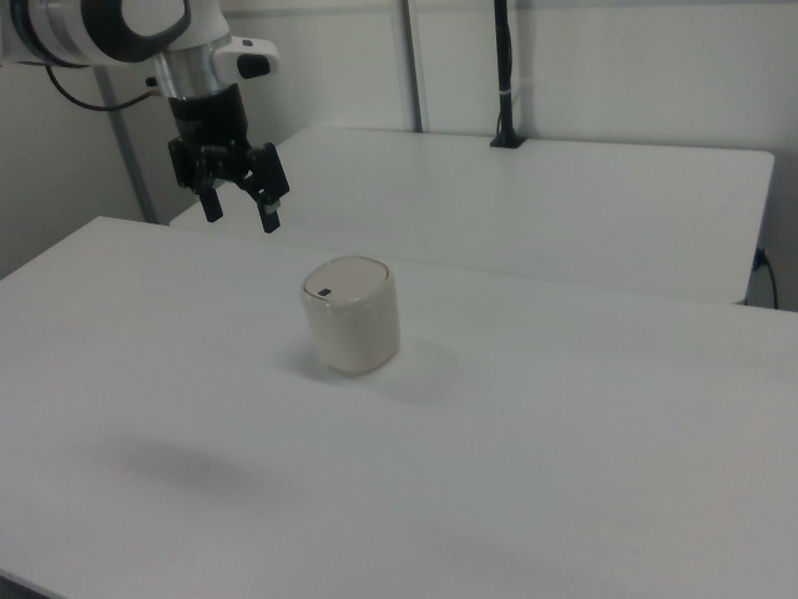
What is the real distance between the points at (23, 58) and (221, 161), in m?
0.211
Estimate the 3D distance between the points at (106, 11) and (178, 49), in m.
0.106
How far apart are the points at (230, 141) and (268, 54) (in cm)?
10.3
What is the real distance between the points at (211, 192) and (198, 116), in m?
0.134
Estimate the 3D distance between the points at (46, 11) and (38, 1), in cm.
1.3
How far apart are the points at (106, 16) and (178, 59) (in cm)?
10.7
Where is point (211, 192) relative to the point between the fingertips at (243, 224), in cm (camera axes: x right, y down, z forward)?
-4.0, -3.8, 0.6
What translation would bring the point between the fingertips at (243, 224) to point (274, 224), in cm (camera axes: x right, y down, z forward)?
4.3, 0.4, -3.8
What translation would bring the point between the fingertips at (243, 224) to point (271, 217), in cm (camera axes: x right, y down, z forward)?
4.0, -0.3, -4.4
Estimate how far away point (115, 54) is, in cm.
67.0
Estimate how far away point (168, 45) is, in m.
0.741
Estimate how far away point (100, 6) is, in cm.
64.2
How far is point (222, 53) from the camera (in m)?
0.760
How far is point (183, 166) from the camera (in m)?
0.882
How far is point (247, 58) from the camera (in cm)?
77.2
